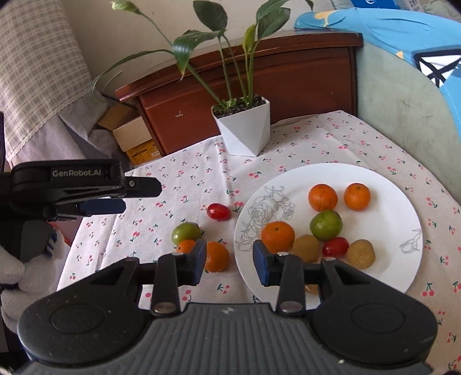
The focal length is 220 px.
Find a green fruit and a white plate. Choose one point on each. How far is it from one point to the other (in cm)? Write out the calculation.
Green fruit: at (186, 233), depth ≈ 23.6 cm
White plate: at (383, 185), depth ≈ 20.7 cm
Gap across the image ≈ 23.9 cm
Depth gap = 23.6 − 20.7 = 2.9 cm
Distance = √(gap across the image² + depth gap²) = √(23.9² + 2.9²) = 24.1 cm
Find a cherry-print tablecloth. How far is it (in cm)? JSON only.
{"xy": [317, 138], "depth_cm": 34.3}
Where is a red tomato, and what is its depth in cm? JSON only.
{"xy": [335, 247], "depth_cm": 17.2}
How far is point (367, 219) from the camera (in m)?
0.195
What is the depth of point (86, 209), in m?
0.199
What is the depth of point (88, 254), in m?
0.276
